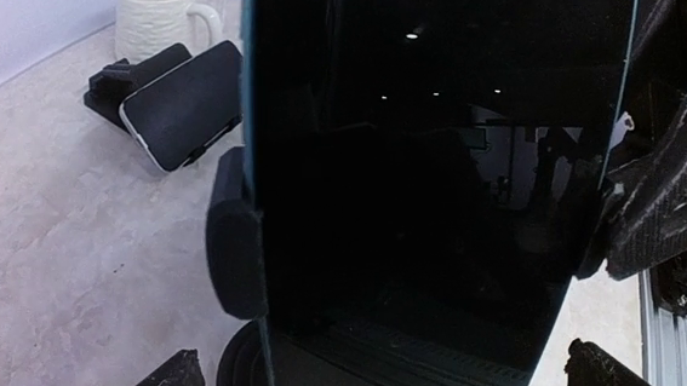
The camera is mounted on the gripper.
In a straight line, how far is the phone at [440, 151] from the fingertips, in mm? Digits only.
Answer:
58
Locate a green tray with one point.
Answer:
No green tray visible.
